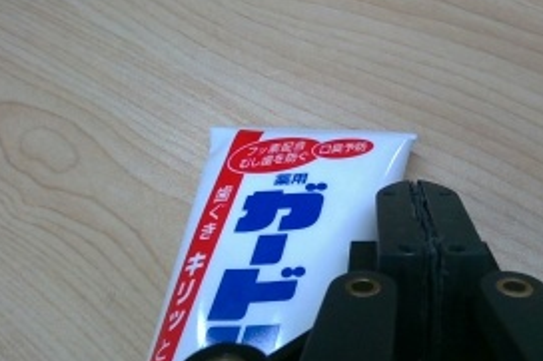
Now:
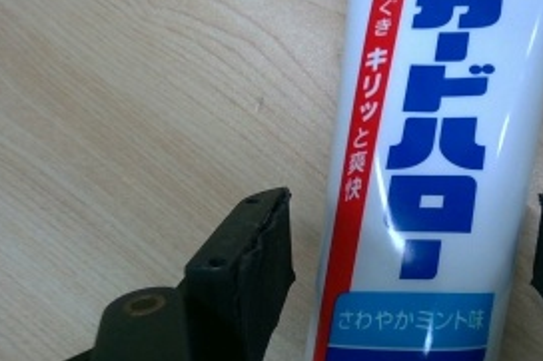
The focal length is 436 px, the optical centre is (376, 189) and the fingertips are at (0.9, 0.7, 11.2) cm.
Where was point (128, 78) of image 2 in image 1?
out of view
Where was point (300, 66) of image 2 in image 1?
[156, 260]
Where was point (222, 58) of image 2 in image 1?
[82, 254]
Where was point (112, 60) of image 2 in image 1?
out of view
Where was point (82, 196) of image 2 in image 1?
out of view
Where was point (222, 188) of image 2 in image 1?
out of view
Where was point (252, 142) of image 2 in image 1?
[95, 341]
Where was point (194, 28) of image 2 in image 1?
[61, 225]
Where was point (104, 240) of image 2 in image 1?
out of view
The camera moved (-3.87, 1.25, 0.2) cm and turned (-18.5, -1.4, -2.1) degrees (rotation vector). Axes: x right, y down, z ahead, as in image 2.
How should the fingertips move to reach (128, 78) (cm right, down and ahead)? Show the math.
Same point in image 1: out of view, so can't triangulate
Depth ≈ 12.8 cm
Right of the camera = (x - centre x) × depth / focal length = (128 - 376) × 12.8 / 436 = -7.3 cm
Down from the camera = (y - centre y) × depth / focal length = (78 - 189) × 12.8 / 436 = -3.3 cm
From the fingertips = (right, down, depth) - fingertips = (-7.3, -3.3, 12.8) - (0.9, 0.7, 11.2) = (-8.2, -4.0, 1.6) cm
Is that point where the fingertips would close? no
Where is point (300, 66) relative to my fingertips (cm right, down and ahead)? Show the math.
Same point in image 1: (156, 260)
Lens distortion: small
Without the rotation = (156, 260) rotated by (18.5, 1.4, 2.1) degrees = (169, 110)
Disparity in x = 169 - 300 = -131 px
Pixels from centre = 169 - 376 = -207 px
Depth = (focal length × move right - pixels from centre × move ahead) / disparity = (436 × (-3.87) - (-207) × 0.2) / (-131) = (-1687.32 - (-41.4)) / (-131) = -1645.92 / (-131) = 12.6 cm
Right of the camera = (x - centre x) × depth / focal length = (300 - 376) × 12.6 / 436 = -2.2 cm
Down from the camera = (y - centre y) × depth / focal length = (66 - 189) × 12.6 / 436 = -3.6 cm
From the fingertips = (right, down, depth) - fingertips = (-2.2, -3.6, 12.6) - (0.9, 0.7, 11.2) = (-3.1, -4.3, 1.4) cm
Is that point where the fingertips would close? no
